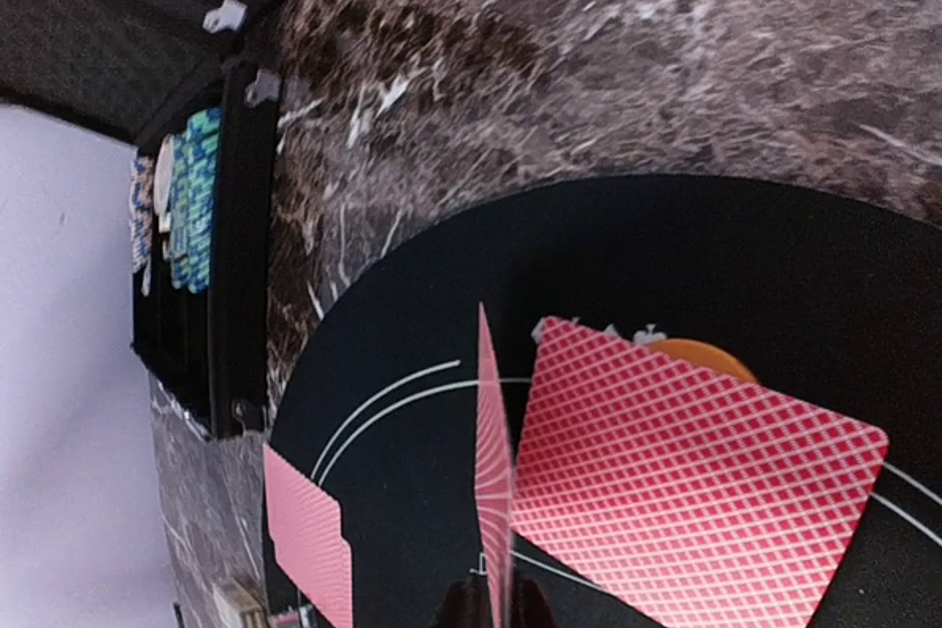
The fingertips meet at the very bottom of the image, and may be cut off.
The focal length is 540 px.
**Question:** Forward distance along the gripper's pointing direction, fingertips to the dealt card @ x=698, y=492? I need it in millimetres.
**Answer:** 21

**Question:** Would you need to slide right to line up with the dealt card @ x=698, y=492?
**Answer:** yes

